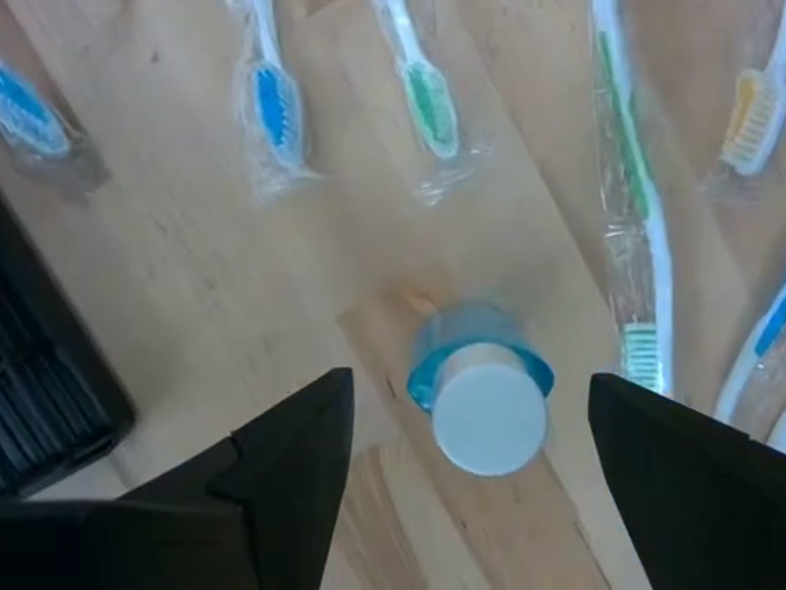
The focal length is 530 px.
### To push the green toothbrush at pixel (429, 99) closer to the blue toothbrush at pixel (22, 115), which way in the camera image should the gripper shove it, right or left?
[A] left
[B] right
[A]

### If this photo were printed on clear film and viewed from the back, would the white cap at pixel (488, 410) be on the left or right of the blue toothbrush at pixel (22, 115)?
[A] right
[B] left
[B]

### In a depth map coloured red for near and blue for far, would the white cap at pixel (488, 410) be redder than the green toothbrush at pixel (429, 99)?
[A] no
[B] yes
[B]

